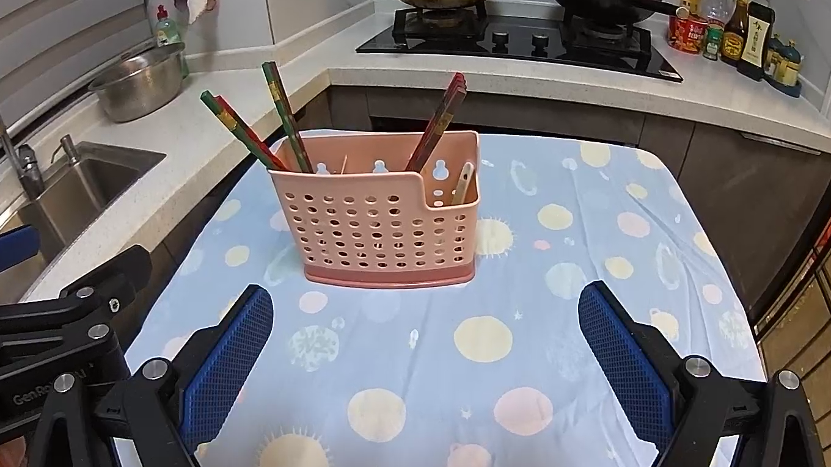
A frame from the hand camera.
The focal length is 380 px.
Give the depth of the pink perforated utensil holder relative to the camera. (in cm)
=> 32.1
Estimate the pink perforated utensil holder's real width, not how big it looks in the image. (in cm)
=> 17.6
